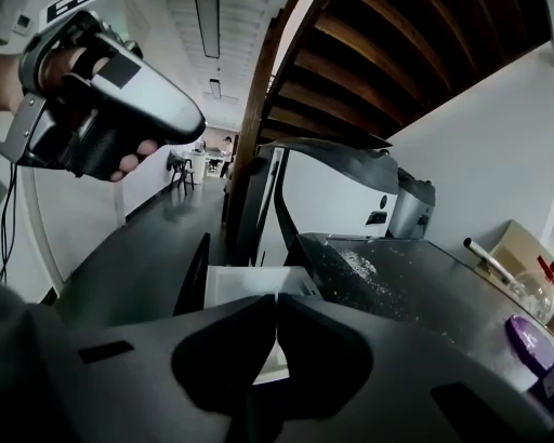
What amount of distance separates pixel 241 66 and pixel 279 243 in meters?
3.499

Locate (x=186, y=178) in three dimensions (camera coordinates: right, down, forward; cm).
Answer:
(-208.4, -97.5, 342.3)

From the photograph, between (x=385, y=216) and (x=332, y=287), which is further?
(x=385, y=216)

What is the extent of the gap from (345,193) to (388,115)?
1.320 meters

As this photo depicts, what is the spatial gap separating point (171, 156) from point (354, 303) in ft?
11.521

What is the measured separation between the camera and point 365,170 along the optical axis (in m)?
0.453

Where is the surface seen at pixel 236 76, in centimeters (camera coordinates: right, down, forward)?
(-86.8, -309.0, 271.7)

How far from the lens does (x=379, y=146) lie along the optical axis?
530 mm

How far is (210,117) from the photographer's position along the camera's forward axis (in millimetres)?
3912

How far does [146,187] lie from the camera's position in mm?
2061

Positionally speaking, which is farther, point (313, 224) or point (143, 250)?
point (143, 250)

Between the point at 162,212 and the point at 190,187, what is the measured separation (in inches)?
57.99

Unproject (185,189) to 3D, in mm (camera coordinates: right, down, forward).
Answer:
(-1784, -614, 2916)

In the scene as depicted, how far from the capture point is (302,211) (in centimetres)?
55.0

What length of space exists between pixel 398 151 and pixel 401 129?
0.750 ft

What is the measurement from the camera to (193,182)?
3.366 meters

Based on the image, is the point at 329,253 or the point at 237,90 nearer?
the point at 329,253

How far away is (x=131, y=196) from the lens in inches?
66.84

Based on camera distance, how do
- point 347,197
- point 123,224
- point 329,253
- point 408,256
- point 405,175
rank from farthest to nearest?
point 123,224
point 405,175
point 347,197
point 408,256
point 329,253

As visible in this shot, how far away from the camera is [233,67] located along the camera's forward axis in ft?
7.794

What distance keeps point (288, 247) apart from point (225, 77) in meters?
4.126

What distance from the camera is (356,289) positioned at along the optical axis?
18.0 cm

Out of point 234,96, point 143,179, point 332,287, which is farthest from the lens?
point 234,96
